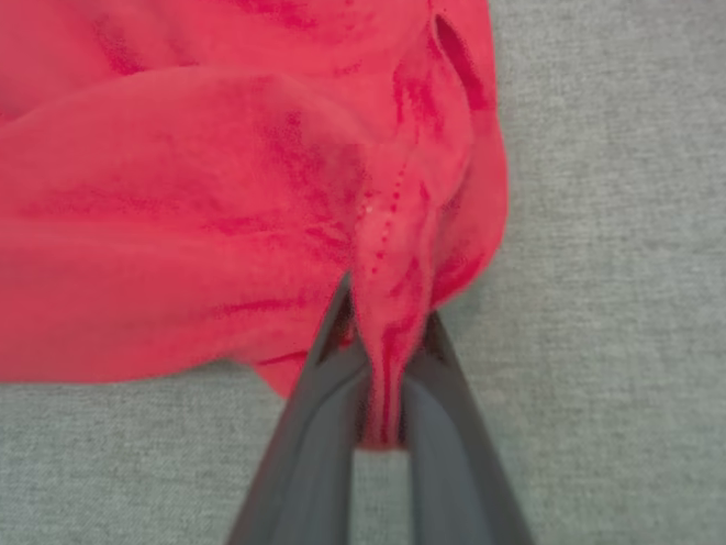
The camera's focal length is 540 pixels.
The photo places the surface at [211, 355] at a depth of 137 mm.
The vector from the surface at [211, 355] to the surface at [60, 446] has a length of 54 mm.
The z-distance from the camera to the surface at [387, 122] is 134 mm.
